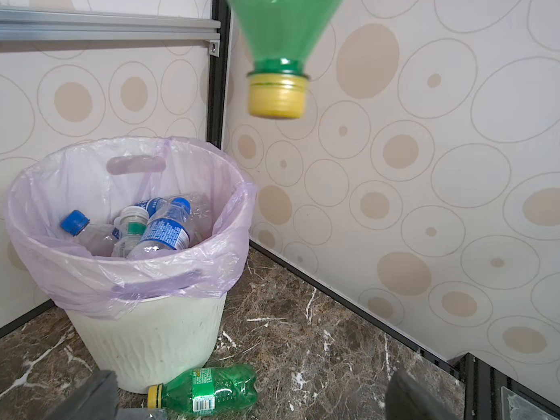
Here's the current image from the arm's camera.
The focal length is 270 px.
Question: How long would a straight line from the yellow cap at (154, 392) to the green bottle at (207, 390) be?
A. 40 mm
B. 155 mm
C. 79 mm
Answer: C.

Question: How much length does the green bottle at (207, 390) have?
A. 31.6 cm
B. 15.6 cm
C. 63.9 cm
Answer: B.

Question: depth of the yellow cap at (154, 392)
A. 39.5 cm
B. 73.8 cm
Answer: A.

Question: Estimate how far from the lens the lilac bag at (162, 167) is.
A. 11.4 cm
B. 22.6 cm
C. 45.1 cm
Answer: C.

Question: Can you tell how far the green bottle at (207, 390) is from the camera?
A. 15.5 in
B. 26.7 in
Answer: A.

